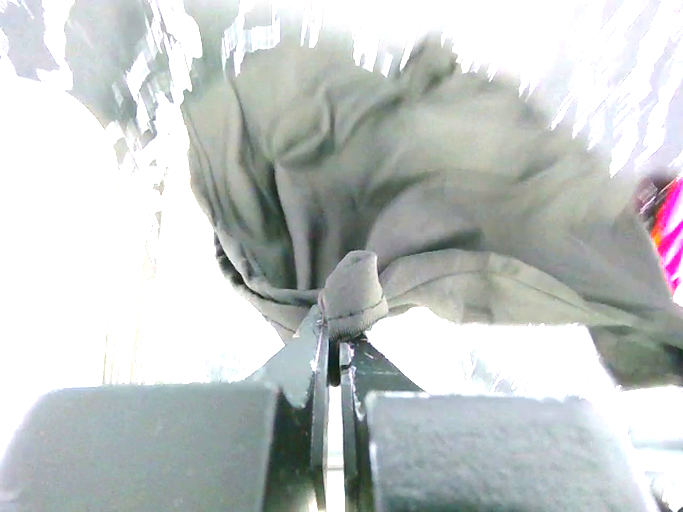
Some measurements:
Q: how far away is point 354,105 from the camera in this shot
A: Somewhere near 38.4 cm.
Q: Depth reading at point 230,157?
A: Approximately 36.1 cm.
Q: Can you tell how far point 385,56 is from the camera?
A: Roughly 38.5 cm.
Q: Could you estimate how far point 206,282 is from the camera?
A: Point 206,282 sits about 38.6 cm away.
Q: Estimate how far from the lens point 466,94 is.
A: 40.7 cm, roughly.
